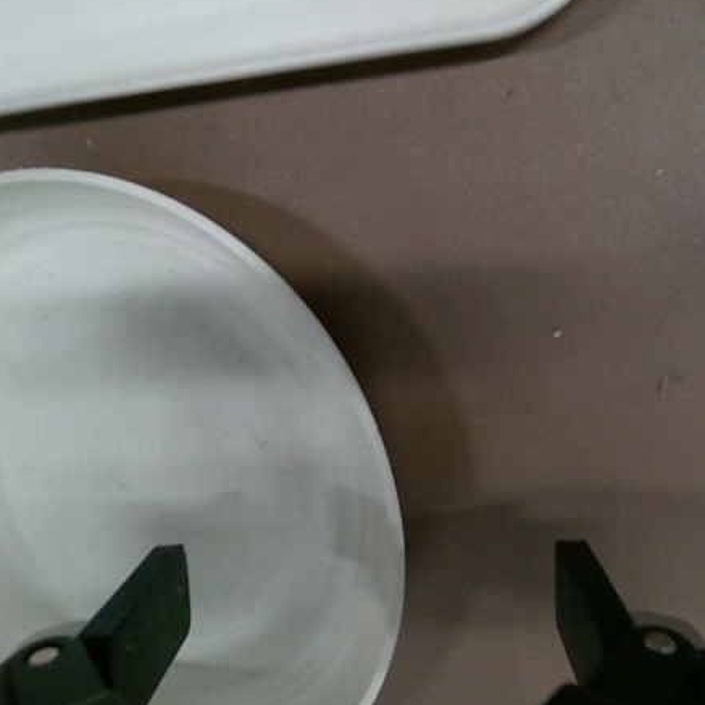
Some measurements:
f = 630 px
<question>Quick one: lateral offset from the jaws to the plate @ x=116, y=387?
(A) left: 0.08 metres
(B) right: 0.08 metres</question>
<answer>A</answer>
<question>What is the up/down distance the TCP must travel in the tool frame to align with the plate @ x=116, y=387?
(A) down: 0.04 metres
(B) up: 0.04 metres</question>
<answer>B</answer>
